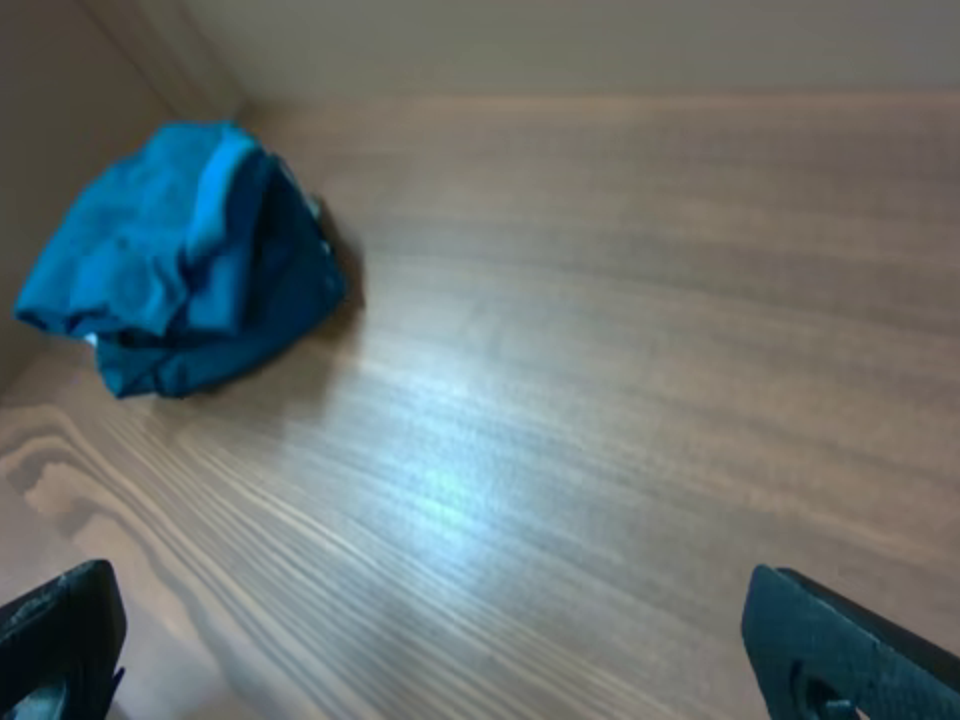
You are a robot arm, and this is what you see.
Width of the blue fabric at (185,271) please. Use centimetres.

23.4 centimetres

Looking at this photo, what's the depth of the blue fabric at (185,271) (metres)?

0.570 metres

